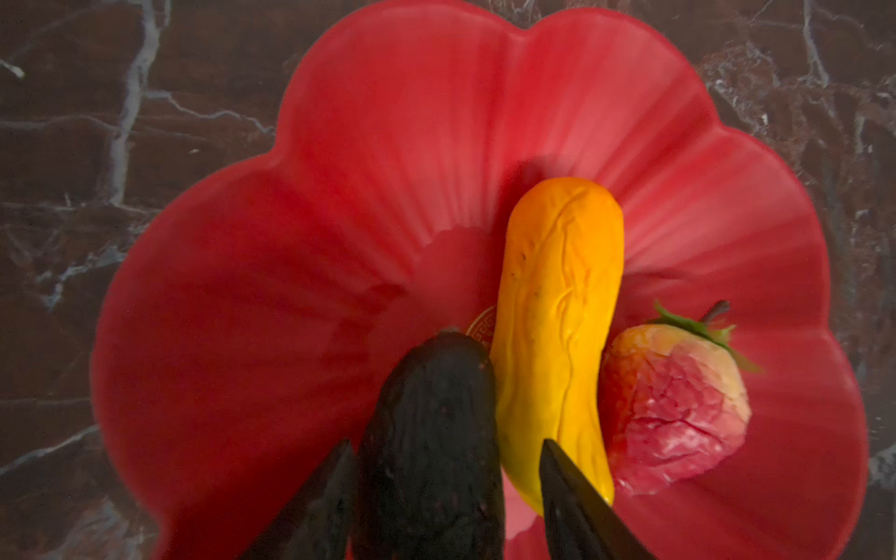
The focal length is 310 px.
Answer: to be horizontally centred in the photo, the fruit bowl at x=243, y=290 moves right.
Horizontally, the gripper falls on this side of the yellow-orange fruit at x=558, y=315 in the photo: left
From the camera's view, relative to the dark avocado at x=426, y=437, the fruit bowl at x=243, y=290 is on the left.
